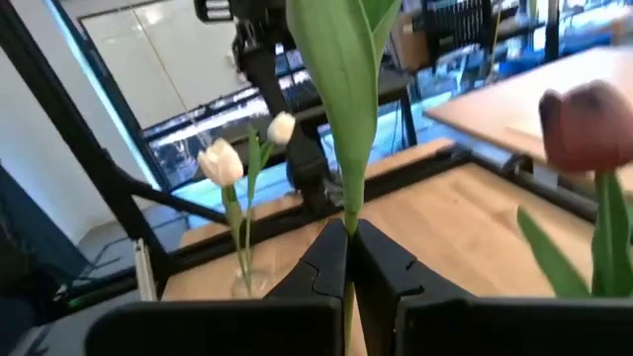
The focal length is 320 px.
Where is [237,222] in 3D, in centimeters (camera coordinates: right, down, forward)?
(-9.7, 5.1, 36.8)

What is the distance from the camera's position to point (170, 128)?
3.036 m

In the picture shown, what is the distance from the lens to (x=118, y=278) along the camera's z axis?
717 mm

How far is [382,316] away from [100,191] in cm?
67.6

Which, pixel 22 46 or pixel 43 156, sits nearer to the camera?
pixel 22 46

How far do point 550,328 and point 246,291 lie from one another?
0.476 metres

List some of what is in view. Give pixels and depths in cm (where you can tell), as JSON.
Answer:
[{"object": "thin green stem", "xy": [347, 222]}, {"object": "broad leaf", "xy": [340, 89], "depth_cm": 9.3}]

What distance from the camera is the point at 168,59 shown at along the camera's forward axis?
2.839m

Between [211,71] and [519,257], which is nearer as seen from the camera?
[519,257]

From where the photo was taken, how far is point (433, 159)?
0.787 m

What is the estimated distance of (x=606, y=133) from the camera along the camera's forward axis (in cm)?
14.2

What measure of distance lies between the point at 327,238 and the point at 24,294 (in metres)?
0.845

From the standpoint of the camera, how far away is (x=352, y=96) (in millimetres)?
93

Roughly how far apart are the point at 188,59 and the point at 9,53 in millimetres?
2676

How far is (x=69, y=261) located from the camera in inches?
104.66

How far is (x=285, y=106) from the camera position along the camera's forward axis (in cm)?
67.5

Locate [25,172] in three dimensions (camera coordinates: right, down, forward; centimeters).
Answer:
(-264.2, -4.7, 281.0)
